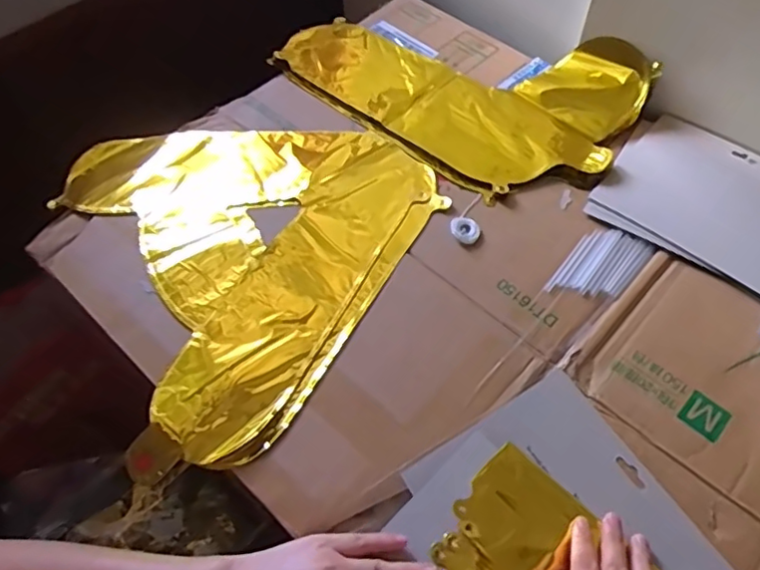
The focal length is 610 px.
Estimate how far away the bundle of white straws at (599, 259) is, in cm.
57.7
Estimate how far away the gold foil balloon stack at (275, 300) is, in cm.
61.0
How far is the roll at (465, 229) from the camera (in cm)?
60.0
